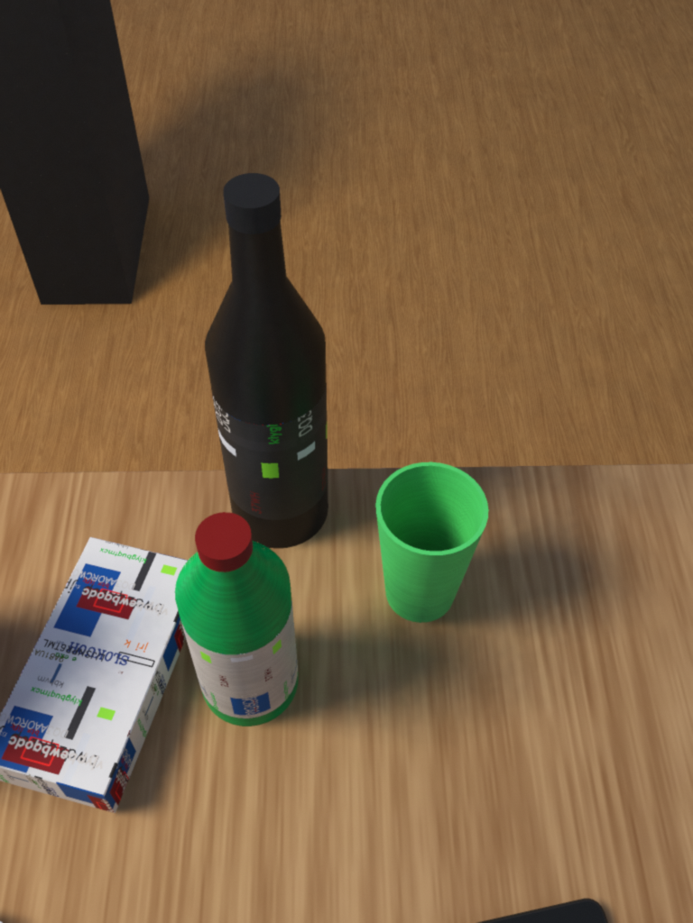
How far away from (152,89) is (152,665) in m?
1.98

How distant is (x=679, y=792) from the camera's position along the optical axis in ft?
1.97

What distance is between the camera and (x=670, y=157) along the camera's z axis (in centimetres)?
210.8

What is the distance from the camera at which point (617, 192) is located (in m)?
2.03

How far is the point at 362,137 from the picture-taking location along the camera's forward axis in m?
2.15

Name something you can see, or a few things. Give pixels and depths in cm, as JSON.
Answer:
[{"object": "box", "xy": [95, 677], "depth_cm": 60.7}, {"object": "cup", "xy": [432, 524], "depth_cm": 66.1}]

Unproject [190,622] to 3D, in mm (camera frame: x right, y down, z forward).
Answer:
(-88, 91, 524)

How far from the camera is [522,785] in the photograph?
0.60 meters

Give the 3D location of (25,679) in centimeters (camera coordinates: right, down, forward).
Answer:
(-21.0, 14.3, 60.6)

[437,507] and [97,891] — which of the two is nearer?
[97,891]

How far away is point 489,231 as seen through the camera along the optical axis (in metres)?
1.95

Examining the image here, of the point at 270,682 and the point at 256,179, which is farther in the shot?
the point at 270,682

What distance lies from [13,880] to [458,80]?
2.16 metres

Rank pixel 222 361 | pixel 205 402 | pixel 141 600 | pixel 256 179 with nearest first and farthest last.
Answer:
pixel 256 179, pixel 222 361, pixel 141 600, pixel 205 402

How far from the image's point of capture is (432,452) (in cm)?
159.6

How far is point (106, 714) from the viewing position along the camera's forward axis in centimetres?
59.2

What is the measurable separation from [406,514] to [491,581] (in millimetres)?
95

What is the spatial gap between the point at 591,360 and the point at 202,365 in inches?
28.52
